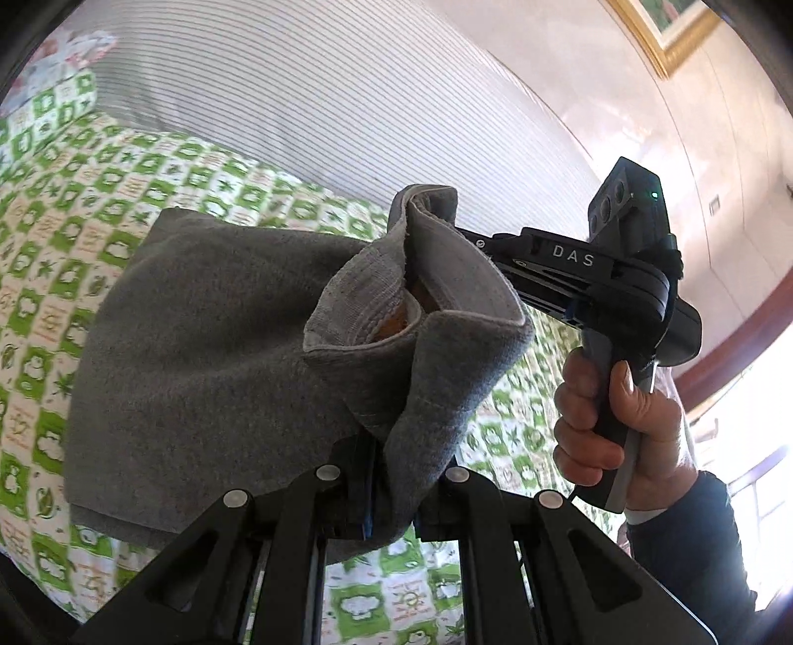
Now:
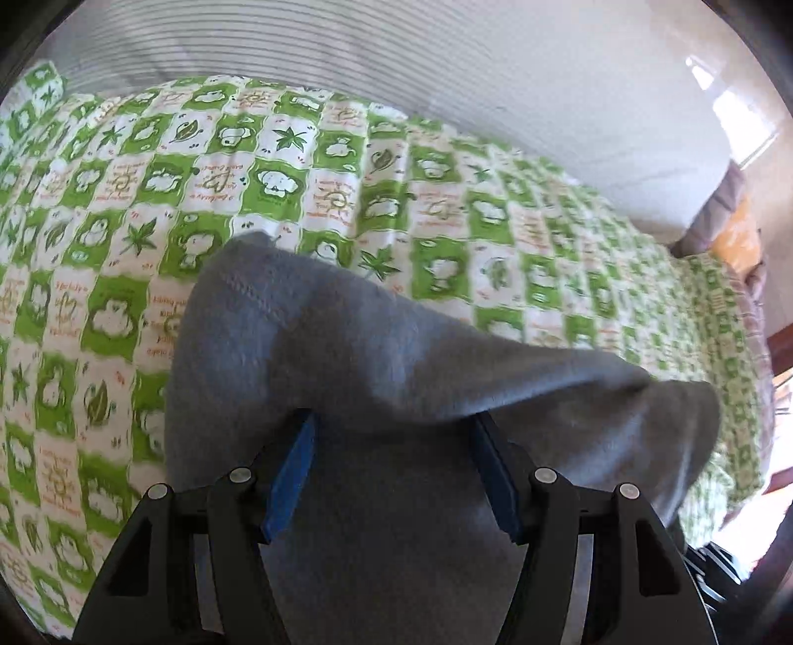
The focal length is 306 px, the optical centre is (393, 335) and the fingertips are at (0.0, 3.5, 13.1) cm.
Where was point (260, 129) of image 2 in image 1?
[212, 178]
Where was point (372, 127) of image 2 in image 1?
[275, 186]
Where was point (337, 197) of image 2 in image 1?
[244, 222]
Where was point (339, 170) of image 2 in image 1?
[248, 208]
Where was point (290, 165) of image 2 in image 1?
[223, 201]
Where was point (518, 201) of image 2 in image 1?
[357, 234]
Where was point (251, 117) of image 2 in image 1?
[209, 170]
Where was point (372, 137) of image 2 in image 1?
[273, 192]
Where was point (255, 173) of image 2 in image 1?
[205, 201]
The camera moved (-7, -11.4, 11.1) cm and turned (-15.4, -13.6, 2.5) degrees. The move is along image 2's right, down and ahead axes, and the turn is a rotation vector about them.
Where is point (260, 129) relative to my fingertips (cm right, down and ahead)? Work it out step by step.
Same point in image 1: (212, 178)
Lens distortion: too large to triangulate
Depth: about 15.7 cm
Right of the camera: about -8.9 cm
Down from the camera: about -13.8 cm
Offset = (right, down, depth) - fingertips = (-8.9, -13.8, 15.7) - (0.0, 3.5, 13.1) = (-8.9, -17.3, 2.6) cm
Between the fingers? no
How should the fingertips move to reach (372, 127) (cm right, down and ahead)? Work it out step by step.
Same point in image 1: (275, 186)
Lens distortion: too large to triangulate
Depth: about 20.1 cm
Right of the camera: about -1.6 cm
Down from the camera: about -16.4 cm
Offset = (right, down, depth) - fingertips = (-1.6, -16.4, 20.1) - (0.0, 3.5, 13.1) = (-1.6, -19.9, 7.0) cm
Between the fingers? no
